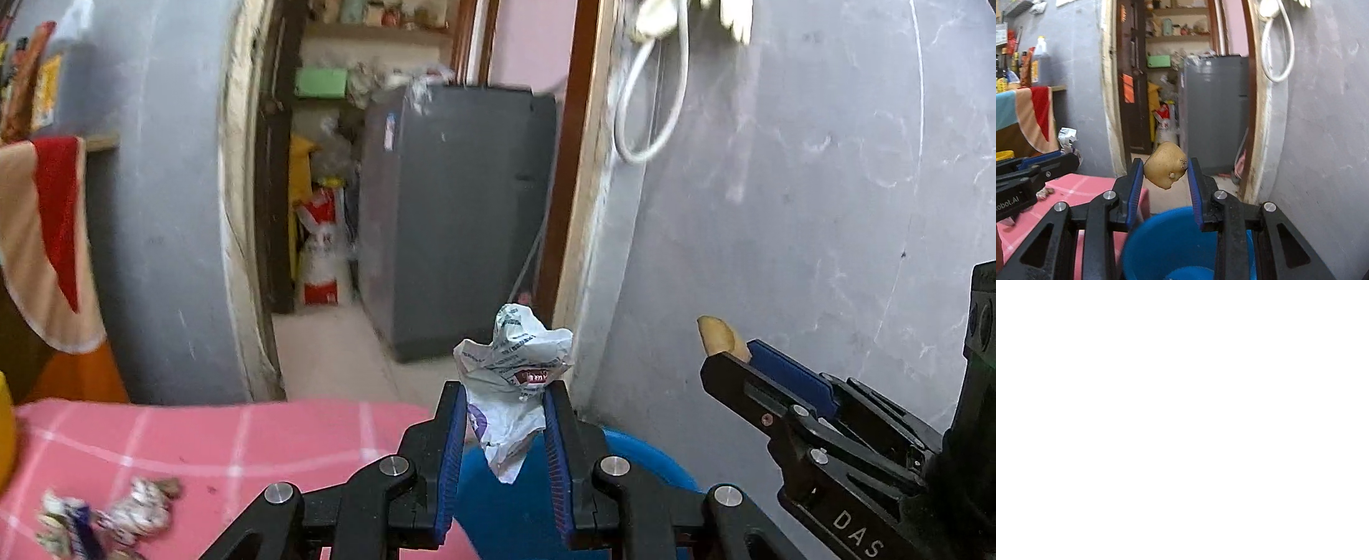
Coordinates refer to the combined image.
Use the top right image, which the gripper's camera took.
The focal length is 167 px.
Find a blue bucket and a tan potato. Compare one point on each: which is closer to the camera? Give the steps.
Blue bucket: at (1167, 248), depth ≈ 35.4 cm
Tan potato: at (1165, 168), depth ≈ 11.9 cm
Compare the depths: 11.9 < 35.4
Closer to the camera: tan potato
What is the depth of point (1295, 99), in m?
0.553
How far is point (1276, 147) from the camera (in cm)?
68.1
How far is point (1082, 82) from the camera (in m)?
0.696
